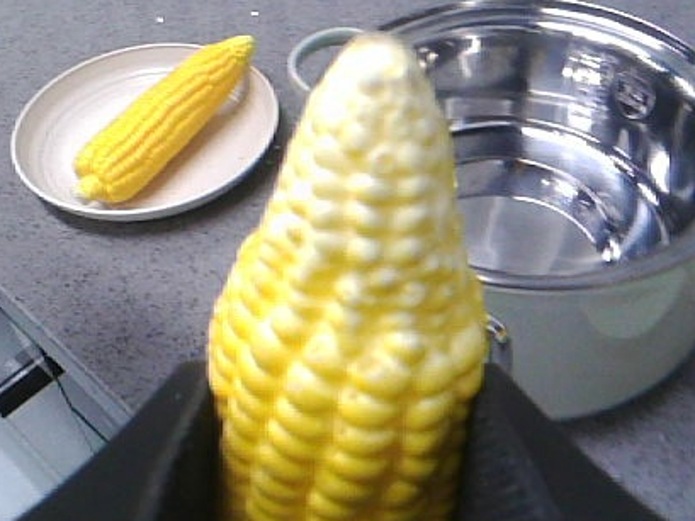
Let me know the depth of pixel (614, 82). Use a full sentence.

In this image, the depth of pixel (614, 82) is roughly 50.1 cm.

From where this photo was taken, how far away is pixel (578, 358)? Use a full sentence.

From the viewpoint of this photo, pixel (578, 358) is 41.8 cm away.

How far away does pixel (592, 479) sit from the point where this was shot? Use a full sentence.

The distance from the camera to pixel (592, 479) is 8.8 cm.

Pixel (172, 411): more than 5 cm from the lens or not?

Yes

